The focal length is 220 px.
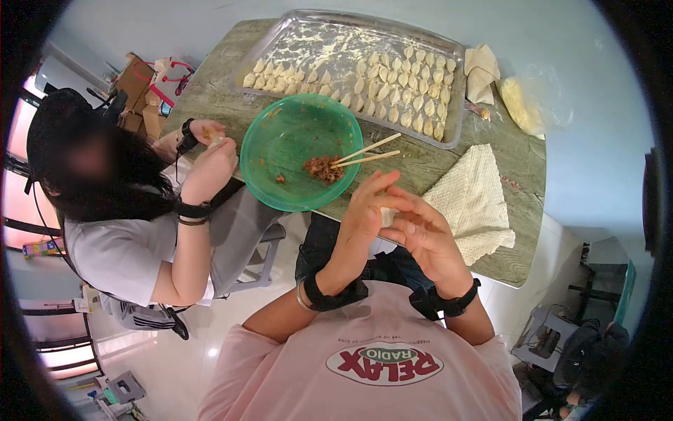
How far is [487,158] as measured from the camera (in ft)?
1.329

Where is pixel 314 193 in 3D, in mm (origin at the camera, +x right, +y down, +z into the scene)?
(-37, -19, 445)

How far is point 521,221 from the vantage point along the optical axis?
14.98 inches

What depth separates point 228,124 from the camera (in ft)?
1.670

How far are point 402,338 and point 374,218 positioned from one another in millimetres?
163

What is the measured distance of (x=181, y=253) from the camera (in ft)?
0.966

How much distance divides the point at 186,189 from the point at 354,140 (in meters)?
0.301

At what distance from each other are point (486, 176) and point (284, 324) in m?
0.501

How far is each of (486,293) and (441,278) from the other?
1.233 meters

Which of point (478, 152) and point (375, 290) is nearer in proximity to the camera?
point (375, 290)

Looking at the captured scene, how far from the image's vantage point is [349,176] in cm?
37.5

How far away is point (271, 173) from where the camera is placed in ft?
1.488

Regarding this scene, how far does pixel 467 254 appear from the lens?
14.80 inches

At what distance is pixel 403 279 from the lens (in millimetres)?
420

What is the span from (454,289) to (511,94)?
21.89 inches

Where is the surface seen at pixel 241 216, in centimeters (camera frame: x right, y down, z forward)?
(-27.4, 4.2, 61.0)

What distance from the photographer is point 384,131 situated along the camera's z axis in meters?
0.446

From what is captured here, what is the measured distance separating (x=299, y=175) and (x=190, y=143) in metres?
0.316

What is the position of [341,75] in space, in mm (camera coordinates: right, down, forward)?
(25, -323, 483)
